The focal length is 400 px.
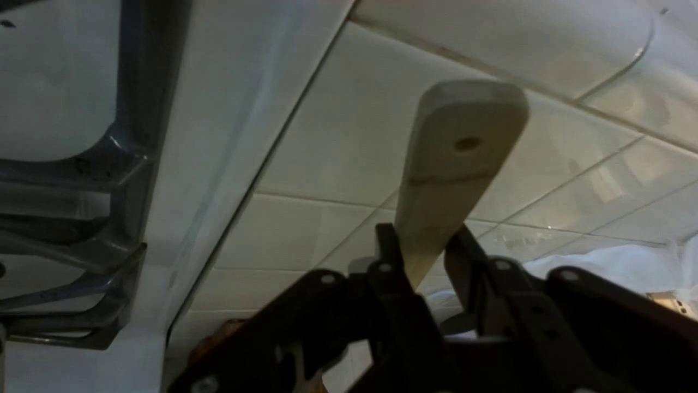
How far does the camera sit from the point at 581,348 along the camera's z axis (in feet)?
0.28

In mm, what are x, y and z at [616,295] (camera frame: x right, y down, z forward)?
(73, 26, 110)

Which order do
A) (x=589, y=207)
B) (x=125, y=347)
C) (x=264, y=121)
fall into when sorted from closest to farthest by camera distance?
(x=264, y=121) < (x=589, y=207) < (x=125, y=347)

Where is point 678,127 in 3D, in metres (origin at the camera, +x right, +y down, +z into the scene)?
(0.178, -0.039, 0.219)

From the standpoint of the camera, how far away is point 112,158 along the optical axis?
166mm

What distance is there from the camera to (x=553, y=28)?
0.15 meters

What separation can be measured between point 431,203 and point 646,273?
379 mm

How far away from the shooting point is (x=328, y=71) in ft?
0.50

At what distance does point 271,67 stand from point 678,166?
0.27 metres

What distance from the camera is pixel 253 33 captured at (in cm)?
13.6

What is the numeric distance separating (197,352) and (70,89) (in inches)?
17.54

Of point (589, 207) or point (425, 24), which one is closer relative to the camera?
point (425, 24)

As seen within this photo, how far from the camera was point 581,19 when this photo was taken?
146 millimetres

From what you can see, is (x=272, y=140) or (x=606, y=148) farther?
(x=606, y=148)

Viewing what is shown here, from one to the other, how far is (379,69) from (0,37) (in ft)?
0.43

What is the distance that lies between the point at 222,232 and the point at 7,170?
129 millimetres

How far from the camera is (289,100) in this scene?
16.3 cm

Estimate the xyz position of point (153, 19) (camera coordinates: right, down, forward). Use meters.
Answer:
(-0.062, -0.057, 0.126)

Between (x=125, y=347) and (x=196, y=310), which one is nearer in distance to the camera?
(x=196, y=310)

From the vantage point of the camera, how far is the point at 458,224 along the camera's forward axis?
14.4 cm

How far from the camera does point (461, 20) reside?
13.9cm

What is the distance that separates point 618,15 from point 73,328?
414 mm

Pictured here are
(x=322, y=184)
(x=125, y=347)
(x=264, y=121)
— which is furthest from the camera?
(x=125, y=347)
